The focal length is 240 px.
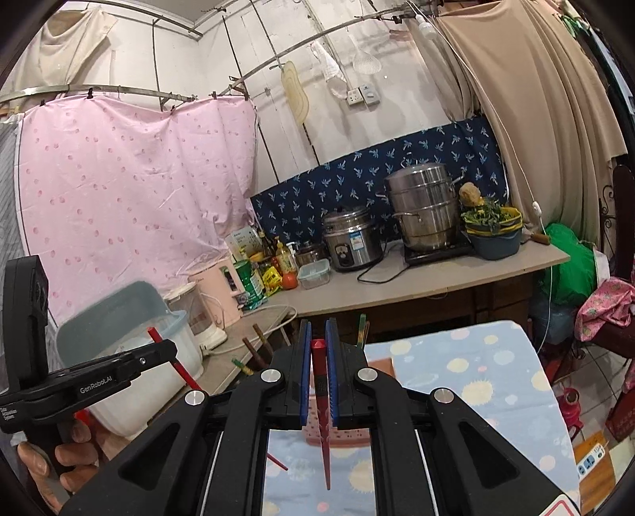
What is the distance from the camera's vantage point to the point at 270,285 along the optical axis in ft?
3.971

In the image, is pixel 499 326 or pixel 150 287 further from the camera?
pixel 150 287

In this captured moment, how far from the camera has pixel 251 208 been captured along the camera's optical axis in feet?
4.820

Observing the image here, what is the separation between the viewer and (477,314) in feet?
2.657

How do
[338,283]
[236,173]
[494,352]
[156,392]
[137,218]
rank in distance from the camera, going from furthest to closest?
[236,173], [338,283], [137,218], [156,392], [494,352]

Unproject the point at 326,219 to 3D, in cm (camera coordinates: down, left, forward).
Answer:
(-21.3, -3.3, 110.1)

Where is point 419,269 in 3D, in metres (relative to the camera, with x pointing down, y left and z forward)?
(0.011, -0.380, 0.883)

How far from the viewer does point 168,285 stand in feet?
2.762

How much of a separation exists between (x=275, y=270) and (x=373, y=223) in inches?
21.18

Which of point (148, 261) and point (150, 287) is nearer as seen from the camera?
point (150, 287)

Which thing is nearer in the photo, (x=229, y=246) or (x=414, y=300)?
(x=414, y=300)

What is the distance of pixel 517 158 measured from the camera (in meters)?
0.770

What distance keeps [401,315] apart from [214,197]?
1068mm

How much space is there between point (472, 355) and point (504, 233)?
1.512ft

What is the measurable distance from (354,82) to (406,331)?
1342 millimetres

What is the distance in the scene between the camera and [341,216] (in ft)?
3.471

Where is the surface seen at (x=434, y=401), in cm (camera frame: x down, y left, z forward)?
(4.2, -3.6, 6.2)

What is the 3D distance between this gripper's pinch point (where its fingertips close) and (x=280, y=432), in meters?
0.430

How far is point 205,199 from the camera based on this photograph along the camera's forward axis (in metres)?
1.145

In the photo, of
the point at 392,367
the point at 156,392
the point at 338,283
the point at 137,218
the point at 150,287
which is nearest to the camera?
the point at 392,367

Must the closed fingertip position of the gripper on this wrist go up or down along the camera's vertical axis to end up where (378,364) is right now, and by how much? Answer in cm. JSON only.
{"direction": "down", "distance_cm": 11.3}

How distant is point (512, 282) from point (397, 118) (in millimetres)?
1013

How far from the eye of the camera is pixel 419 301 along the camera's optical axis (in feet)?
2.719

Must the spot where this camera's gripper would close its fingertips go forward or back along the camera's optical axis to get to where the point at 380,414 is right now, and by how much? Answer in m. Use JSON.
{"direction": "back", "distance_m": 0.071}

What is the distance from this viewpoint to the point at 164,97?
0.909 metres

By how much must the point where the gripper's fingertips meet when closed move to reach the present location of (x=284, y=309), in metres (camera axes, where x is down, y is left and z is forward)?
(0.120, 0.129, 0.762)
